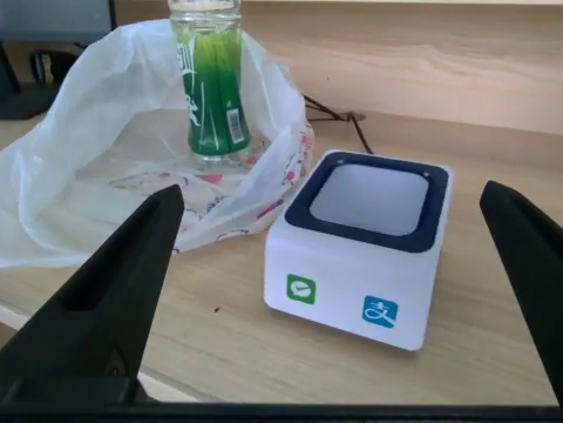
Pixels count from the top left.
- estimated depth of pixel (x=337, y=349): 23 cm
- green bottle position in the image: (x=212, y=100)
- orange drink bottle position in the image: not found
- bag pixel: (x=39, y=201)
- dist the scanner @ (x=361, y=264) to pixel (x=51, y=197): 27 cm
